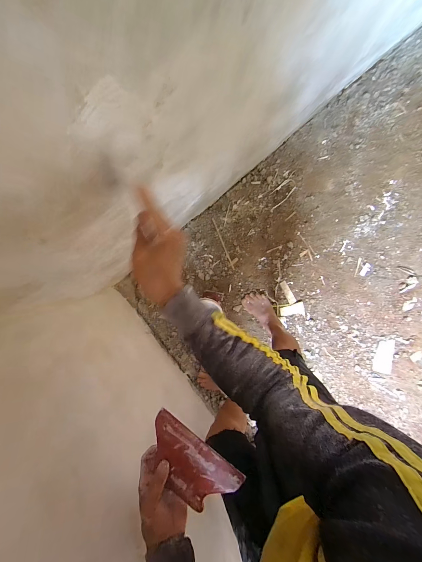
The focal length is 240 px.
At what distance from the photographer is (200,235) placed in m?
1.125

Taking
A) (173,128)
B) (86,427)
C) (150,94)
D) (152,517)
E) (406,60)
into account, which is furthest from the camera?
(406,60)

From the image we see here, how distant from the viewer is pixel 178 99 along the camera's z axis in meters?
0.305

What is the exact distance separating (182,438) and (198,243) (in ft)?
2.754

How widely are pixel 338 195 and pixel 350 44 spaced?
2.074 feet

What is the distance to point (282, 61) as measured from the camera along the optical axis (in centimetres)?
42.2

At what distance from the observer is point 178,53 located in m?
0.245

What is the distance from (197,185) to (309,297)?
32.43 inches

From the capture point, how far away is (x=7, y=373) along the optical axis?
40.7 centimetres

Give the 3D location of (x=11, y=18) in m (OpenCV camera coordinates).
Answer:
(-0.114, -0.149, 0.139)

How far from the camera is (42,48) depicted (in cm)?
16.1

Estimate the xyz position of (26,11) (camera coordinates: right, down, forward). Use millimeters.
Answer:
(-107, -156, 141)

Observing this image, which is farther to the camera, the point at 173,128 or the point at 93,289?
the point at 93,289

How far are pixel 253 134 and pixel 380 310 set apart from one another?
1.045 meters

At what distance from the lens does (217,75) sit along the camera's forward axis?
1.060ft

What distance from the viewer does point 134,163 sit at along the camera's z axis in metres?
0.350

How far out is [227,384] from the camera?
36.0cm

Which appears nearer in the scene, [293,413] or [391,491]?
[391,491]

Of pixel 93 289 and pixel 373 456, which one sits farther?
pixel 93 289

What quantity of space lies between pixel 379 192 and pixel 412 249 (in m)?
0.318

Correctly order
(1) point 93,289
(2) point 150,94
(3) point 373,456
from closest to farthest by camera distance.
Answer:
(3) point 373,456, (2) point 150,94, (1) point 93,289

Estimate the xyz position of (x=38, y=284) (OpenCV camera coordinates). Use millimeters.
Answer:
(-331, 7, 468)

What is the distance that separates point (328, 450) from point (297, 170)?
1136mm
